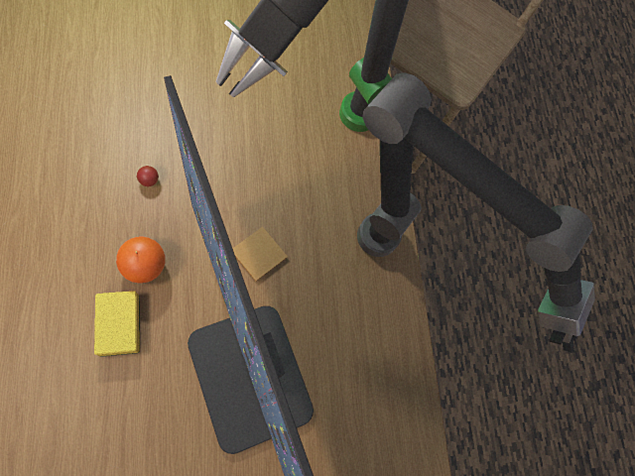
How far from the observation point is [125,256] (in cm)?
87.7

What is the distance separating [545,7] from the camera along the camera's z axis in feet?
7.593

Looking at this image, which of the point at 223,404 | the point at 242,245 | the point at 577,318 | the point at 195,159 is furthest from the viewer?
the point at 242,245

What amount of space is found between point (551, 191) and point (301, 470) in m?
1.843

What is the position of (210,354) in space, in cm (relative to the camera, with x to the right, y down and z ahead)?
(-18.7, 20.4, 90.5)

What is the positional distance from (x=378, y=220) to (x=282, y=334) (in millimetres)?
269

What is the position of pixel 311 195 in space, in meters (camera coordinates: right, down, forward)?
(-0.013, -0.085, 1.042)

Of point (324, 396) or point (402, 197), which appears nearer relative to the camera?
point (402, 197)

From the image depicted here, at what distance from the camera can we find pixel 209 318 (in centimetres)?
93.5

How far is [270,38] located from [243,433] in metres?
0.628

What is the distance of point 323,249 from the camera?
3.310ft

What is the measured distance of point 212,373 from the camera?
2.938 feet

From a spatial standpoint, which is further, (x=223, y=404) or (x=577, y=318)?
(x=223, y=404)

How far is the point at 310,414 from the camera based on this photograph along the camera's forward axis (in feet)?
2.943

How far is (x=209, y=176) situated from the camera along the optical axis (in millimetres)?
1024

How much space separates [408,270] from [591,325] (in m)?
1.178

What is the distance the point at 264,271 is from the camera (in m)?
0.969
